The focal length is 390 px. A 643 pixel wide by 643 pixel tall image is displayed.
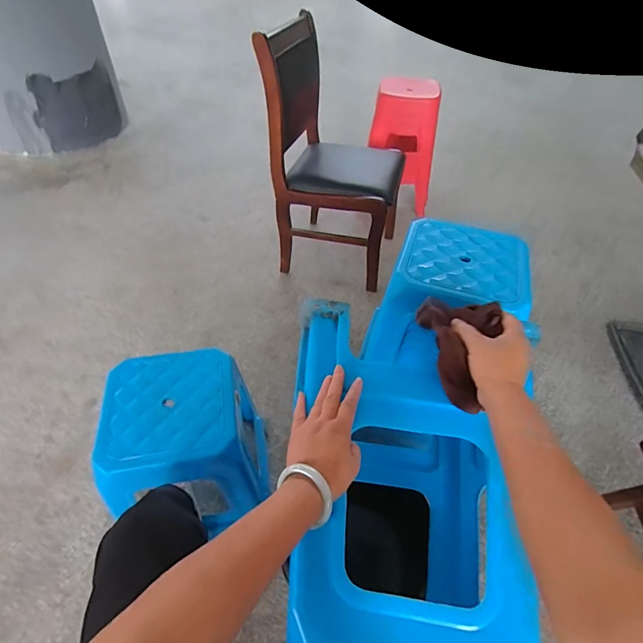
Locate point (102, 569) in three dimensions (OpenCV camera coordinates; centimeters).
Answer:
(-27.5, 31.1, 49.1)

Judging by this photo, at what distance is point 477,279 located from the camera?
80.3cm

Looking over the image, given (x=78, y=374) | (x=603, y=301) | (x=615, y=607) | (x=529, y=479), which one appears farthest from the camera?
(x=603, y=301)

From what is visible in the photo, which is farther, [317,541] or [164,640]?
[317,541]

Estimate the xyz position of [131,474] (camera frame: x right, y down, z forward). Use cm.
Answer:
(-35.3, 28.4, 72.7)

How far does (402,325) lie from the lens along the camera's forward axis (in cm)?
82.5

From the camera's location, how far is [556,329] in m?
1.590

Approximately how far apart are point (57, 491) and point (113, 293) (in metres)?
0.786

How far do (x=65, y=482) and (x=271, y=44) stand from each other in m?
1.387

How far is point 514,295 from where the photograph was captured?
30.75 inches

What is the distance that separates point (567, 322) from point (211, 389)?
147.4cm

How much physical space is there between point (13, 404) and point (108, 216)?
3.255 ft

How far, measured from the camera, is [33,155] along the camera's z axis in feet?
6.914

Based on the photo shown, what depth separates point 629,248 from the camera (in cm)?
190.9

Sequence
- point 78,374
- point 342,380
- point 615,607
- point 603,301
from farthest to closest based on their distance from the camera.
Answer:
1. point 603,301
2. point 78,374
3. point 342,380
4. point 615,607

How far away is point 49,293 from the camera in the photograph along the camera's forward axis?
61.13 inches

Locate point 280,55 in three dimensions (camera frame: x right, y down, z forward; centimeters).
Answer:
(-12.2, -79.8, 117.0)

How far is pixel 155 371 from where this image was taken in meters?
0.837

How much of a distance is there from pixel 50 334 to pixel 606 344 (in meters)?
2.095

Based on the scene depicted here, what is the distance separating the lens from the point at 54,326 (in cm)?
144.6

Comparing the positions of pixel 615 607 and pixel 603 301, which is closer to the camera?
pixel 615 607

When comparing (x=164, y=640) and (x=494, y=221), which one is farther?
(x=494, y=221)

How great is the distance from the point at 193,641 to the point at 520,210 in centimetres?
231.4
